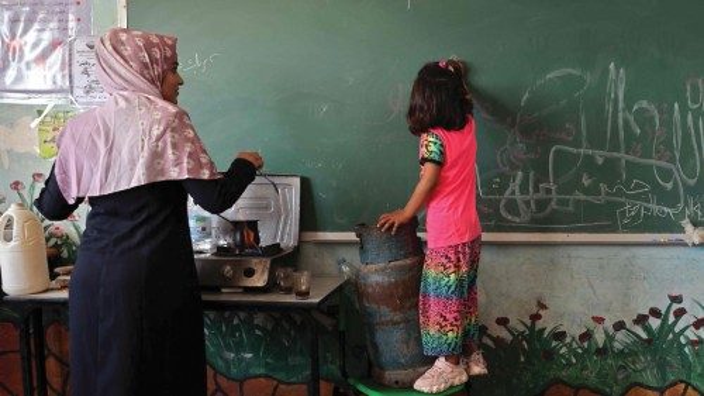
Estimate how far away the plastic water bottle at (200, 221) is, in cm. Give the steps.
Endpoints: (191, 197), (197, 253)
Physical size ≈ 24.3 cm
Apparent size = √((197 - 191)² + (253 - 197)²) = 56 px
Focal length ≈ 660 px
Depth = focal length · physical size / apparent size = 660 · 24.3 / 56 = 286.4 cm
